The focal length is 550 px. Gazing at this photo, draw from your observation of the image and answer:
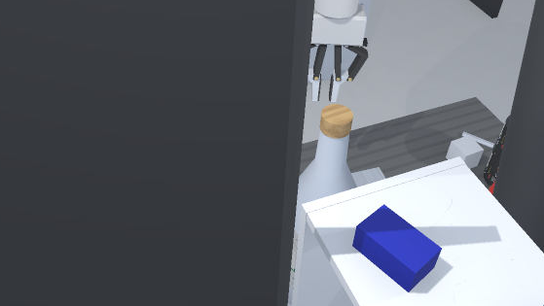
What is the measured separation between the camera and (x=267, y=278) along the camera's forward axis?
0.43 metres

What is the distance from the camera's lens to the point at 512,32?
8.049ft

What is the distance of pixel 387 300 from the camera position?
392 millimetres

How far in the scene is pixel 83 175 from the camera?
0.35 m

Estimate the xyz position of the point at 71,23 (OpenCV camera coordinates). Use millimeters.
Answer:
(-95, -62, 275)

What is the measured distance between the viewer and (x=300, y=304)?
0.55 m

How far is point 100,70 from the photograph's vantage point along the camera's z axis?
0.29m

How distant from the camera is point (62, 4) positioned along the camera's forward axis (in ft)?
0.88

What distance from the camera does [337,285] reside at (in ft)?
1.82

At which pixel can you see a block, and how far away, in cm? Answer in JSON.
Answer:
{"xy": [465, 151], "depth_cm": 86.2}
